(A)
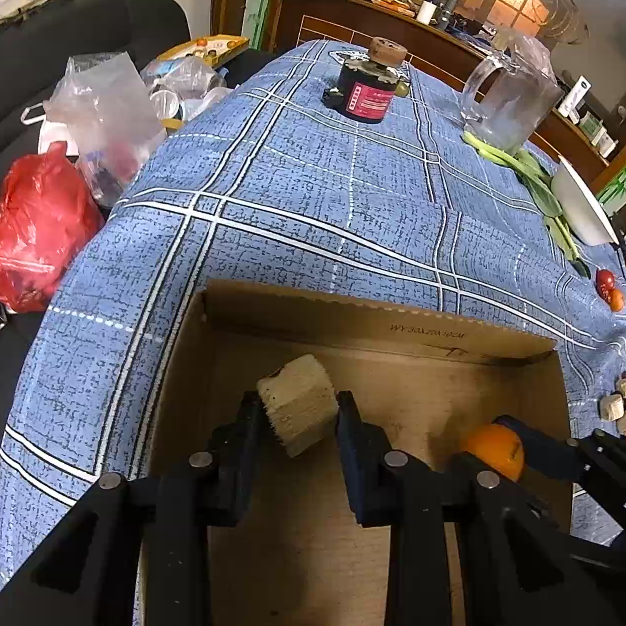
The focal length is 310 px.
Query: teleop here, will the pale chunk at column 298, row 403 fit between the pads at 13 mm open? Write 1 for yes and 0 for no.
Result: 0
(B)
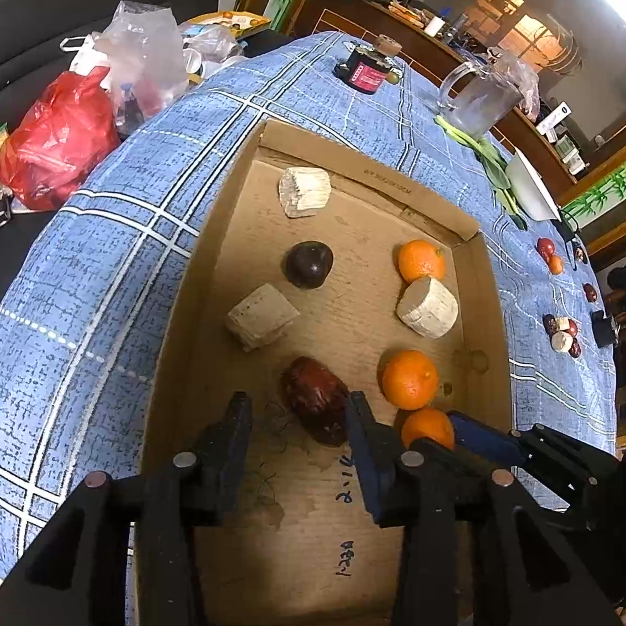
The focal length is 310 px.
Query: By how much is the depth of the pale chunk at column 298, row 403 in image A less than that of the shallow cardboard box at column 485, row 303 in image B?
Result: 107 mm
